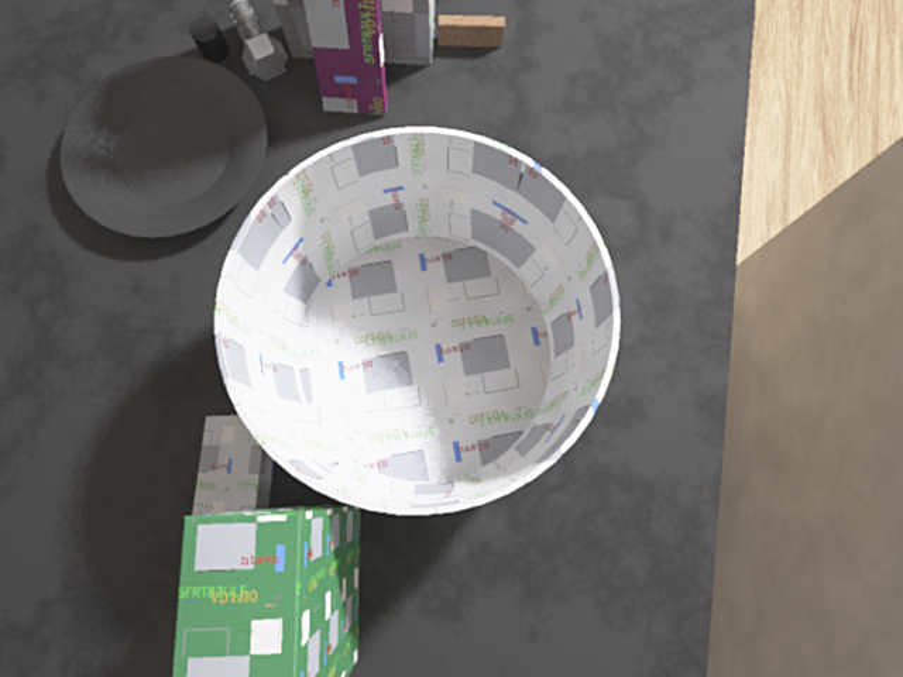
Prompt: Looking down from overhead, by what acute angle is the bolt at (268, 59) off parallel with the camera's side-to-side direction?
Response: 62 deg.

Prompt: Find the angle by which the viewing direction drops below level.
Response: 76 deg.

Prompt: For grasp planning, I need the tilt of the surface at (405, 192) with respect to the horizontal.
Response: 82 deg.

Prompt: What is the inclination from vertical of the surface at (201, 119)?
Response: 90 deg.

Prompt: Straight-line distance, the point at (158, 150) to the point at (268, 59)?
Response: 12.2 cm.

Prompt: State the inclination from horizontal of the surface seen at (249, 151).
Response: 24 deg.

